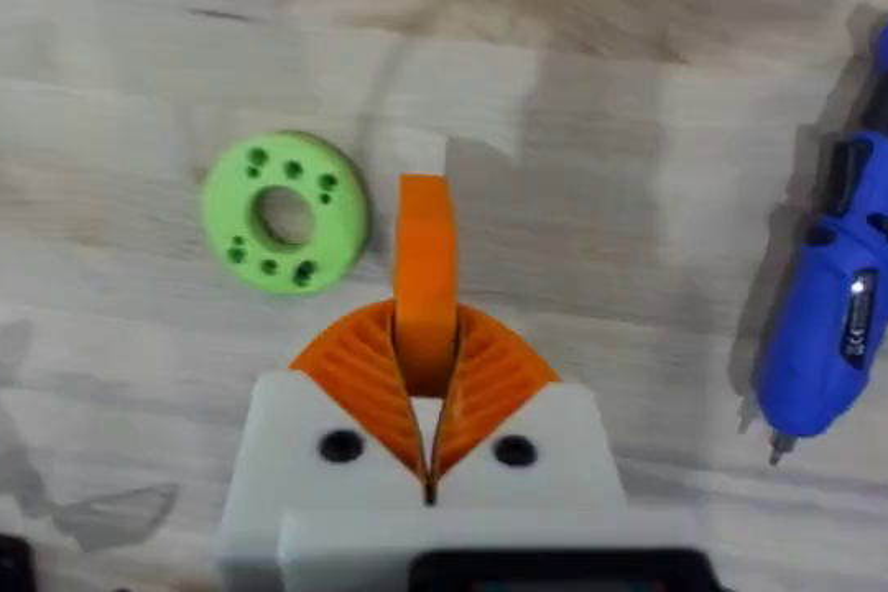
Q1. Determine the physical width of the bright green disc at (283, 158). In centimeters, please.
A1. 9.0

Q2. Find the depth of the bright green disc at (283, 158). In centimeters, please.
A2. 31.2

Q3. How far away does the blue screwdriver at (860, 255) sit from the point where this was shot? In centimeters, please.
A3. 27.7

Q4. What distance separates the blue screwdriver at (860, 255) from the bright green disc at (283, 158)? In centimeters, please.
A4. 28.1

